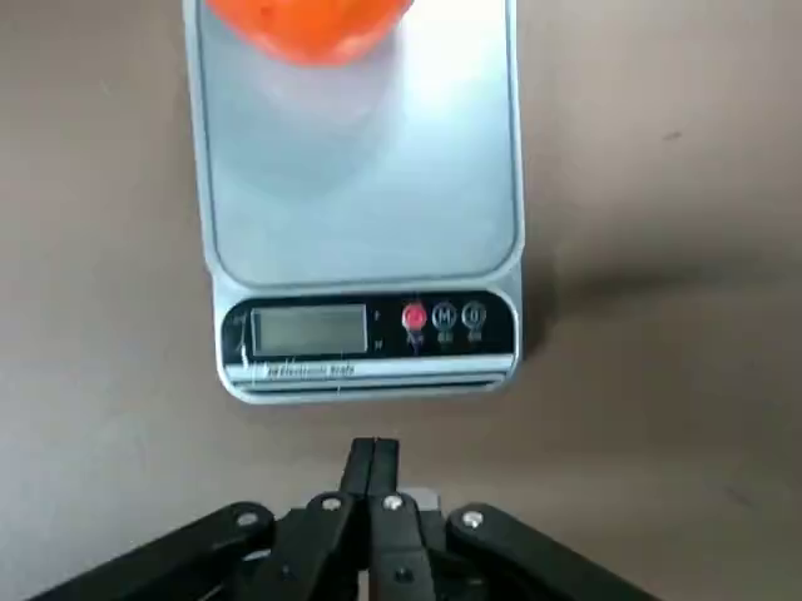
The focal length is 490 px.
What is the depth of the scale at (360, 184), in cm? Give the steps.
Physical size ~ 14.5 cm
Opposite edges: (200, 203), (522, 189)
Size in the image = sqrt((522 - 200)**2 + (203 - 189)**2) = 322 px
Depth = focal length * physical size / size in the image = 490 * 14.5 / 322 = 22.1 cm
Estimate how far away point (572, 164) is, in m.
0.256
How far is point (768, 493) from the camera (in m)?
0.275
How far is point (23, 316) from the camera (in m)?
0.248
